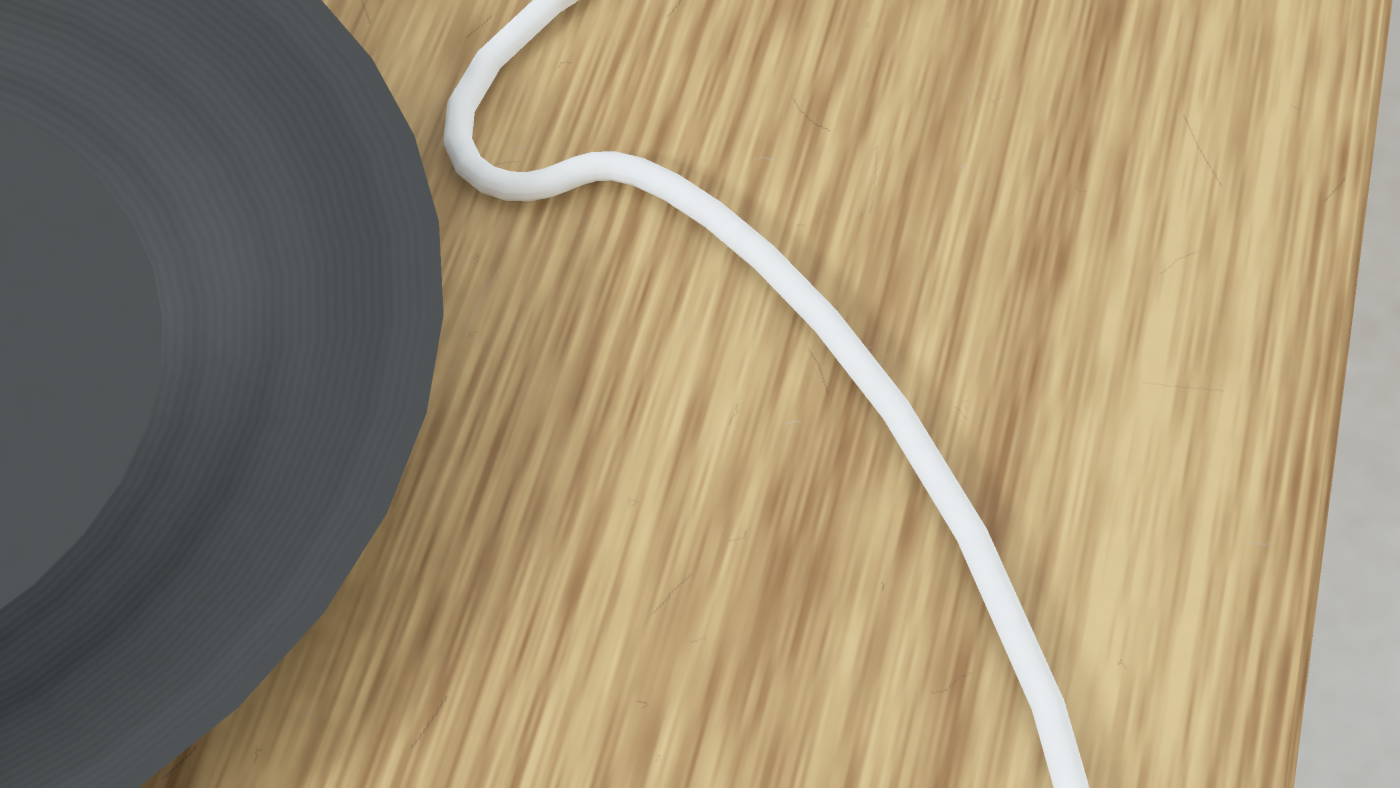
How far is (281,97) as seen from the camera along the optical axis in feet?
1.695

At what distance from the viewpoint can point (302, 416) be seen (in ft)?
1.556

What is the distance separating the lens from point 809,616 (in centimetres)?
46.8

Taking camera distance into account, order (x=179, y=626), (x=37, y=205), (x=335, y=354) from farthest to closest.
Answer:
(x=37, y=205)
(x=335, y=354)
(x=179, y=626)

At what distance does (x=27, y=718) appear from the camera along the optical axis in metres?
0.439

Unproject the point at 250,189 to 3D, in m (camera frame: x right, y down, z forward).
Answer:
(-0.086, -0.039, 0.509)

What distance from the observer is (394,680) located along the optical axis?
459 mm

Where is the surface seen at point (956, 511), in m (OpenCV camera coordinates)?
(0.046, 0.021, 0.475)

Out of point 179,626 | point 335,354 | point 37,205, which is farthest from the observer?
point 37,205

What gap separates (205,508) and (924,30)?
0.185m

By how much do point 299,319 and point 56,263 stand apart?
2.11 inches

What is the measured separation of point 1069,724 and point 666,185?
0.137 metres

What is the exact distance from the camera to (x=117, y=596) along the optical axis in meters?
0.457

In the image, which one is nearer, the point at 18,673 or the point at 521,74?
the point at 18,673

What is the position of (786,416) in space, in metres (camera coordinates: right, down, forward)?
(0.016, 0.004, 0.493)

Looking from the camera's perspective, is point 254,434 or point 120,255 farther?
point 120,255

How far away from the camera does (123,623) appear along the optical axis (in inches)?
17.78

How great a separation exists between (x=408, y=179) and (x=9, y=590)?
105 mm

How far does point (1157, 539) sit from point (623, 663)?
9.9 centimetres

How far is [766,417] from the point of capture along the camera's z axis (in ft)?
1.617

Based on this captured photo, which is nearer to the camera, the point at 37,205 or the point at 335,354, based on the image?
the point at 335,354

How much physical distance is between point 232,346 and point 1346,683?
0.841 m

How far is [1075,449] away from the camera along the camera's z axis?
1.607ft
